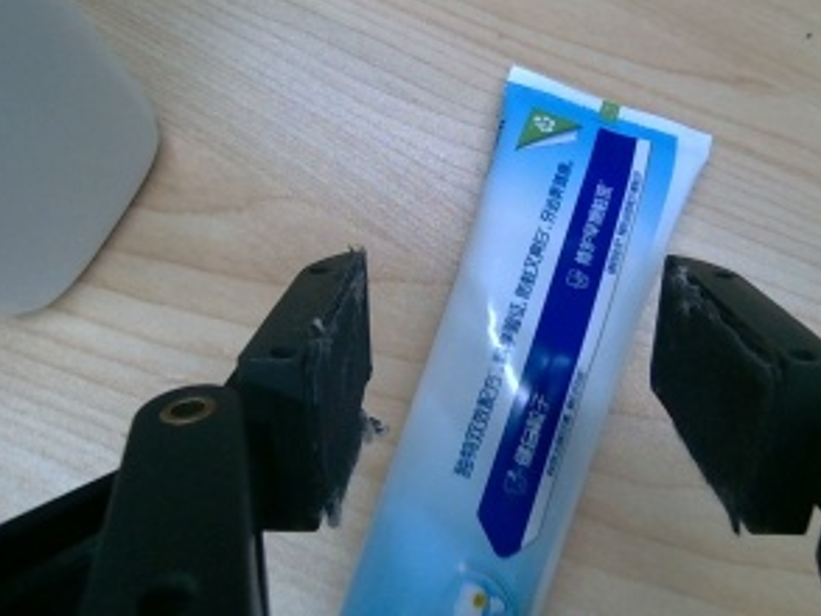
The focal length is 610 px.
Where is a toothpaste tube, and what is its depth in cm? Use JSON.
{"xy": [595, 169], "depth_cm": 15.4}
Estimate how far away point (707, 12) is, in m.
0.19
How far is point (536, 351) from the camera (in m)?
0.13
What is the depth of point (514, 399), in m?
0.13
